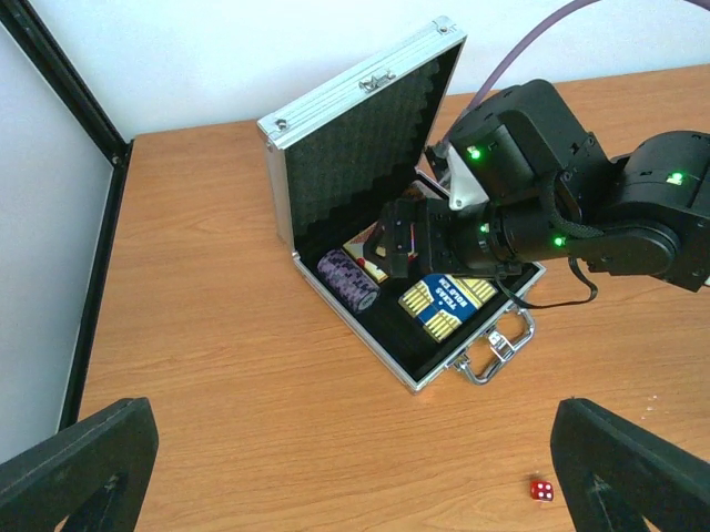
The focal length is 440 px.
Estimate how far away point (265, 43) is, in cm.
58.9
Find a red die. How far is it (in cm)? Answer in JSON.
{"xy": [540, 490], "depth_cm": 39.2}
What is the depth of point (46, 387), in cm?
49.4
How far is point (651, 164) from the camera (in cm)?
24.5
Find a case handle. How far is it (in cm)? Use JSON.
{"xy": [504, 348], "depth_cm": 46.1}
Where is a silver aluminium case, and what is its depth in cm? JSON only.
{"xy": [300, 119], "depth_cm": 33.3}
